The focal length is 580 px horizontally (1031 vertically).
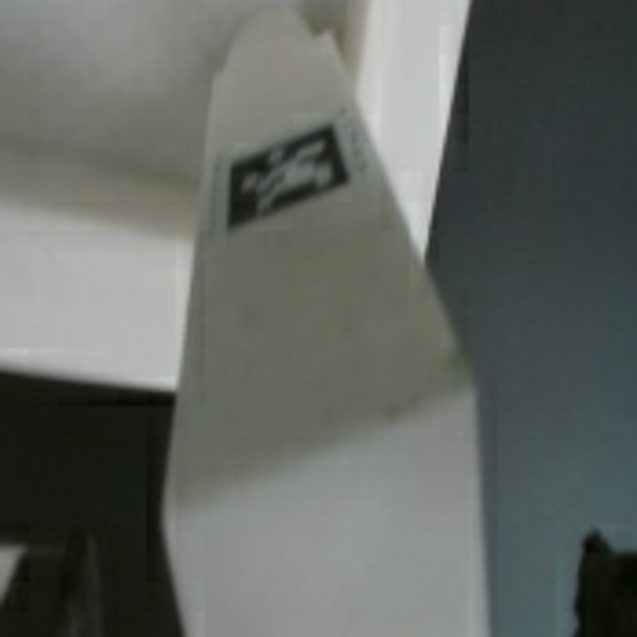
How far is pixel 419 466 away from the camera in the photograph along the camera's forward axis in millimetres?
62

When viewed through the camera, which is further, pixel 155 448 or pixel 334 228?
pixel 155 448

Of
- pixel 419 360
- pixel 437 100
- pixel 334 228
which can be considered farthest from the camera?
pixel 437 100

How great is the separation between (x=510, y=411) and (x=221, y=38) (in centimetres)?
13.6

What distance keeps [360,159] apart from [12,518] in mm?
167

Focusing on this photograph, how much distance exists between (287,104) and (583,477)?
175mm

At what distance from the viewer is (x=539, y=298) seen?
21.7 centimetres

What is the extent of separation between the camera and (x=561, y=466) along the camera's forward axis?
24.0 centimetres

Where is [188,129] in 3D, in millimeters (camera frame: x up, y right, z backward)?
(33, -41, -178)

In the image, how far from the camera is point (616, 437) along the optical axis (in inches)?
9.46

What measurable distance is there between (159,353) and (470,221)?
109 mm

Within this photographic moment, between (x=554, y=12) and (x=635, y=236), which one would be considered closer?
(x=554, y=12)

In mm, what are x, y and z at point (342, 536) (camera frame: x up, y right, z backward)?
(-13, 3, -63)

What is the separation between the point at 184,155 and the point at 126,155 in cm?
1.8

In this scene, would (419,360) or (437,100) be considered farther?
(437,100)

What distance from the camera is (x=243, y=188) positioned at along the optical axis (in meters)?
0.103

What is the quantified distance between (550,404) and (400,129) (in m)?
0.108

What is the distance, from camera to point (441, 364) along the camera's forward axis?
6.3 centimetres

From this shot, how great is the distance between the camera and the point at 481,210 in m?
0.204

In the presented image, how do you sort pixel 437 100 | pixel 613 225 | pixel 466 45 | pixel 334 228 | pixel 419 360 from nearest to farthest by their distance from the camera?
pixel 419 360 → pixel 334 228 → pixel 437 100 → pixel 466 45 → pixel 613 225

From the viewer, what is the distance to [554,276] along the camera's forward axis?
0.216 meters

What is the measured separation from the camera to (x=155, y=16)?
168 millimetres

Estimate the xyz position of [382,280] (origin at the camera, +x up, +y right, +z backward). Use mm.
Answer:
(3, 8, -75)
